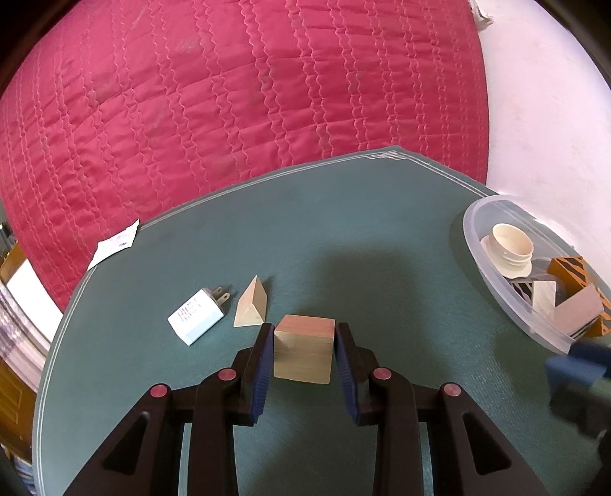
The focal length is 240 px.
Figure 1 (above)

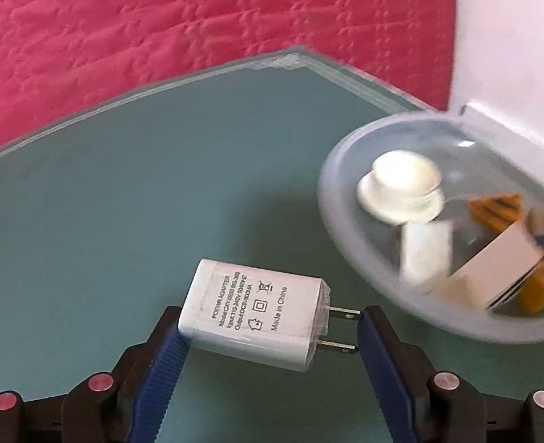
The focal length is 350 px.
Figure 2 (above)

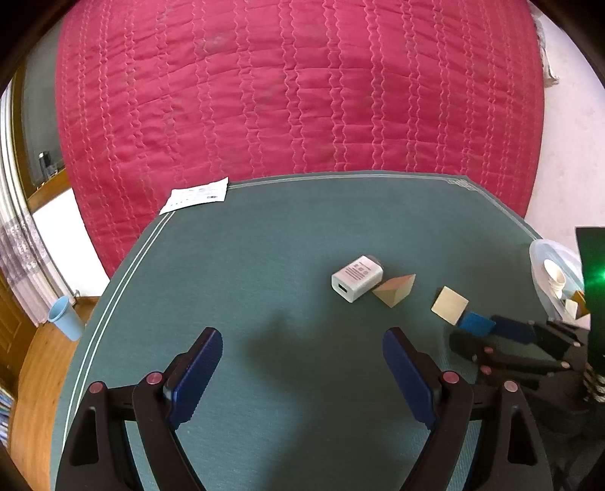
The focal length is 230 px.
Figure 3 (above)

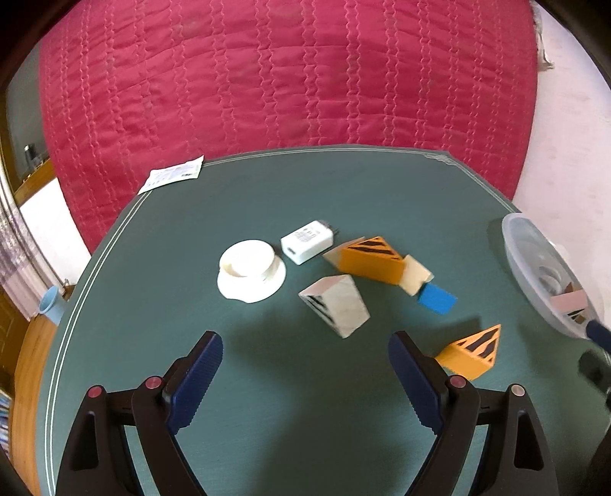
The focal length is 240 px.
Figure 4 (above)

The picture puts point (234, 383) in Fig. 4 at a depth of 15 cm.
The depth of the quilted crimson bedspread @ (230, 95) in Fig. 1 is 38 cm.
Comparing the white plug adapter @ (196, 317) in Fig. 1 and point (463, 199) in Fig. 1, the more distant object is point (463, 199) in Fig. 1.
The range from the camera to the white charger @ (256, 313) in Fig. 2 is 10 cm.
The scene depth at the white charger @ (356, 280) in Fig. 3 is 21 cm.
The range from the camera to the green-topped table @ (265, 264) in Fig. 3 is 27 cm.
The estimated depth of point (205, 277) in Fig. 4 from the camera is 22 cm.
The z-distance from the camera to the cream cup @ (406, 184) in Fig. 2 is 23 cm.
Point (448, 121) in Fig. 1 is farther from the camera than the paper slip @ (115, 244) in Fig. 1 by 14 cm.
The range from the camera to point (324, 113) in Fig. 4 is 47 cm.
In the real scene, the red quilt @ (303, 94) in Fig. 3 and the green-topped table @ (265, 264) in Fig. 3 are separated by 41 cm, point to point.
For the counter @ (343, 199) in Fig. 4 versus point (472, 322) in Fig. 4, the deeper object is the counter @ (343, 199) in Fig. 4.
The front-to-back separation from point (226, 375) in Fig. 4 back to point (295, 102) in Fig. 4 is 29 cm.
